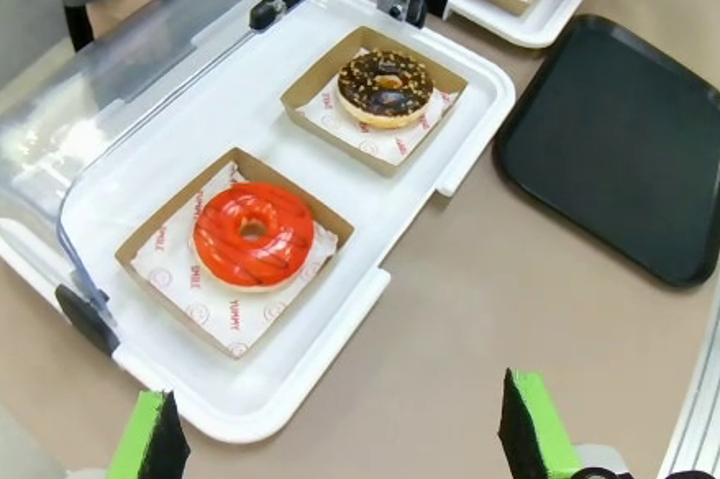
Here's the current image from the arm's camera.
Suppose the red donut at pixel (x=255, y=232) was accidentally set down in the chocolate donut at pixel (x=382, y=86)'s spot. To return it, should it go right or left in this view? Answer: Left
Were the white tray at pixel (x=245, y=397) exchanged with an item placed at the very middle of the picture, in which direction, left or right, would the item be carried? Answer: Left
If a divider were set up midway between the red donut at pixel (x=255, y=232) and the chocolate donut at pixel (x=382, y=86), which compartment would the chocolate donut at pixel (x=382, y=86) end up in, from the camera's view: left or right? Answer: Right
